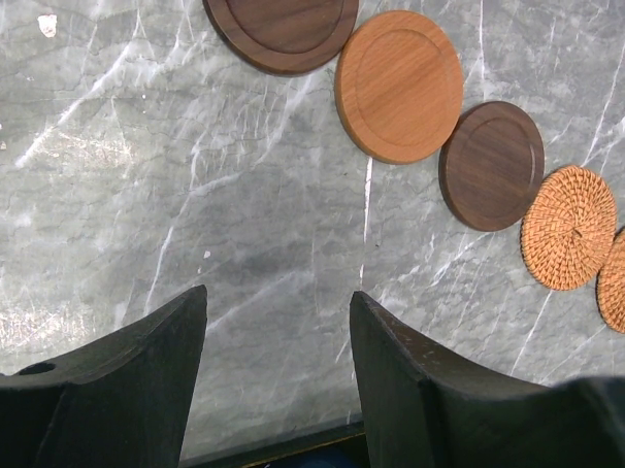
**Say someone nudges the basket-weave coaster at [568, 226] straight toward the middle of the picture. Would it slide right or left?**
left

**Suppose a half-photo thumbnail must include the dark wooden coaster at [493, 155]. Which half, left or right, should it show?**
right

